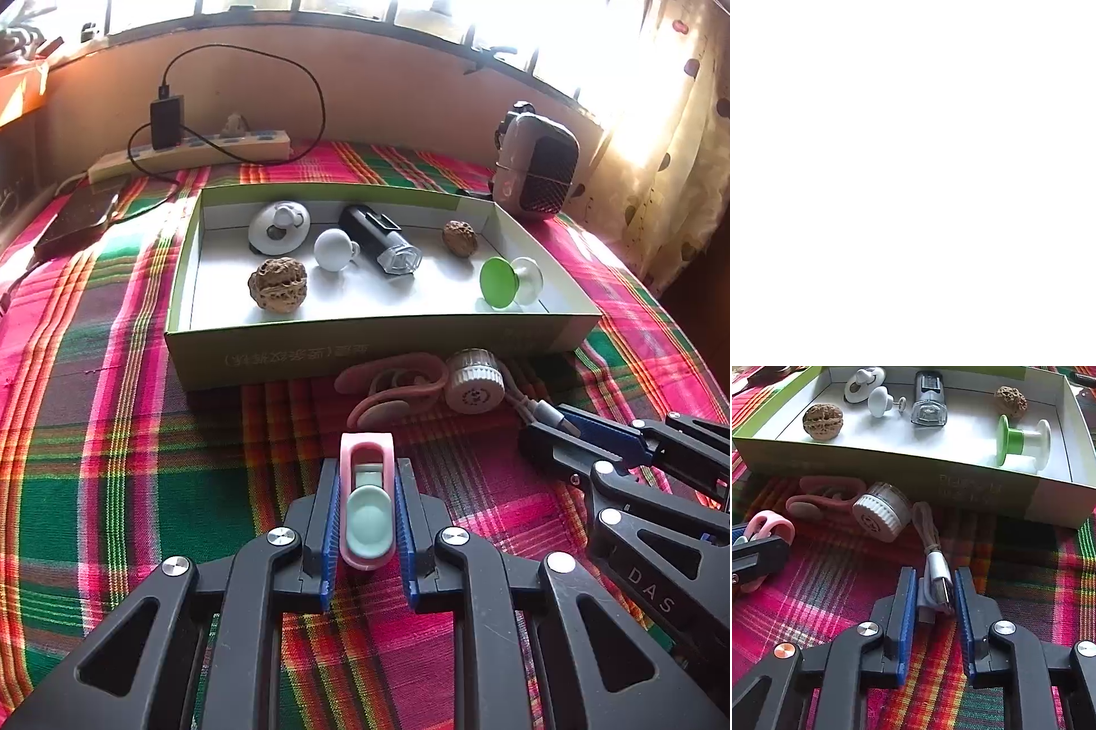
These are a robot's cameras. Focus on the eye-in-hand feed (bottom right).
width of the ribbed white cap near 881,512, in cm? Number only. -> 2.6
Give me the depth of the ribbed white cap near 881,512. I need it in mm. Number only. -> 124
